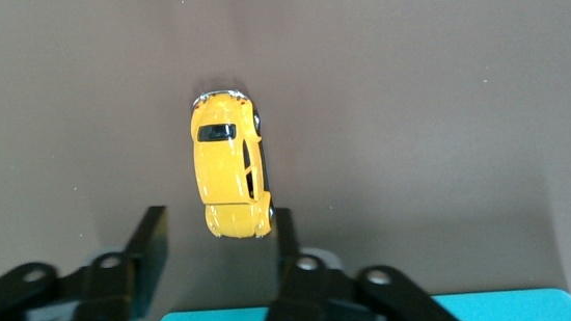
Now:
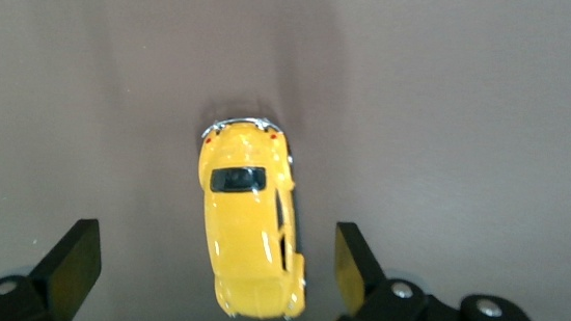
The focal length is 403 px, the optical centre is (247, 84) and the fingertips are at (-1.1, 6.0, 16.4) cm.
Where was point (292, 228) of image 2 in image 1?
[258, 169]
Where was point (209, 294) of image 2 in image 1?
[202, 222]
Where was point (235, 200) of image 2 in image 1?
[215, 146]
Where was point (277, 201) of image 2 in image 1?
[244, 147]
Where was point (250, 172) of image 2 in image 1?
[226, 128]
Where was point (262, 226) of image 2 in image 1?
[234, 166]
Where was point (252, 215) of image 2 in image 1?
[227, 157]
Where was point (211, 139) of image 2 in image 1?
[199, 106]
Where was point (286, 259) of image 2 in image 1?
[253, 191]
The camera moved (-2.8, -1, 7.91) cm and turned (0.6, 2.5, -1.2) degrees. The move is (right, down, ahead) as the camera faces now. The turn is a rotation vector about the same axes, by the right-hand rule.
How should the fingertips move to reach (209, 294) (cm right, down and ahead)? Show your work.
Match in image 1: (202, 222)
Lens distortion: small
Corrected for the turn = (202, 222) rotated by (-0.6, -2.5, 1.2) degrees = (181, 226)
Disparity in y = 226 - 294 = -68 px
Pixels from centre = 226 - 84 = 142 px
Depth = (focal length · move down - pixels from centre · move ahead) / disparity = (403 · (-1) - 142 · 7.91) / (-68) = (-403 - 1123.22) / (-68) = -1526.22 / (-68) = 22.4 cm
Right of the camera ≈ -2.2 cm
Down from the camera ≈ 11.8 cm
Offset = (right, down, depth) - fingertips = (-2.2, 11.8, 22.4) - (-1.1, 6.0, 16.4) = (-1.1, 5.8, 6.0) cm
Is that point where the fingertips would close? no
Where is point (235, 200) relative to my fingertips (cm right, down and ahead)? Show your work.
Match in image 1: (215, 146)
Lens distortion: small
Corrected for the turn = (215, 146) rotated by (-0.6, -2.5, 1.2) degrees = (196, 150)
Disparity in y = 150 - 200 = -50 px
Pixels from centre = 150 - 84 = 66 px
Depth = (focal length · move down - pixels from centre · move ahead) / disparity = (403 · (-1) - 66 · 7.91) / (-50) = (-403 - 522.06) / (-50) = -925.06 / (-50) = 18.5 cm
Right of the camera = (x - centre x) · depth / focal length = (235 - 247) · 18.5 / 403 = -0.6 cm
Down from the camera = (y - centre y) · depth / focal length = (200 - 84) · 18.5 / 403 = 5.3 cm
Offset = (right, down, depth) - fingertips = (-0.6, 5.3, 18.5) - (-1.1, 6.0, 16.4) = (0.5, -0.7, 2.1) cm
Is that point where the fingertips would close? no
